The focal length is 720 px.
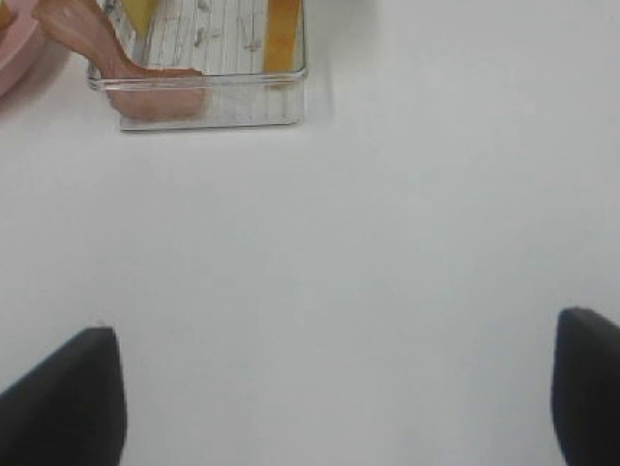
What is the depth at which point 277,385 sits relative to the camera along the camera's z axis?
0.363 m

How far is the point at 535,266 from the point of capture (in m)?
0.397

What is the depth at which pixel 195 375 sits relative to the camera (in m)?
0.367

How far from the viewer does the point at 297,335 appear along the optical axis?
14.85 inches

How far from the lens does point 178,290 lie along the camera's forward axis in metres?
0.395

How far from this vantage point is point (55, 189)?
17.20 inches

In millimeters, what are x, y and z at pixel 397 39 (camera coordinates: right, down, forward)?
(63, -138, 507)

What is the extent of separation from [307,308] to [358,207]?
73 mm

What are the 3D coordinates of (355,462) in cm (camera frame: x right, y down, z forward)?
(2.1, 10.5, 34.0)

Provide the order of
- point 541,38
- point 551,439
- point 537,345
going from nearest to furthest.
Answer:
point 551,439, point 537,345, point 541,38

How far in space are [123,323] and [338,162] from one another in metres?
0.158

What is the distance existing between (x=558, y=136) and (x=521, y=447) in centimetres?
20.3

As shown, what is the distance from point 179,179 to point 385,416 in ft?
0.615

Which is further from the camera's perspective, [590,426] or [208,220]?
[208,220]

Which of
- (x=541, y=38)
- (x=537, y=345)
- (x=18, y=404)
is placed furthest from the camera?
(x=541, y=38)

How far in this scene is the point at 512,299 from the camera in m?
0.386

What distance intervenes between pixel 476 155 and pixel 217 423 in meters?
0.222

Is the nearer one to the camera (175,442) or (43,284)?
(175,442)

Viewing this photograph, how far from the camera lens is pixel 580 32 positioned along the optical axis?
507mm

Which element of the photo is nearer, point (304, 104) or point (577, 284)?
point (577, 284)

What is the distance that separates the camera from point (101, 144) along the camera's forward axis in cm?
45.6

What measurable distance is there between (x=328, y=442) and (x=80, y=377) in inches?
10.19

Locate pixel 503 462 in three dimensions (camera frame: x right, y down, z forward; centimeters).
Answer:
(8.9, 10.4, 33.9)
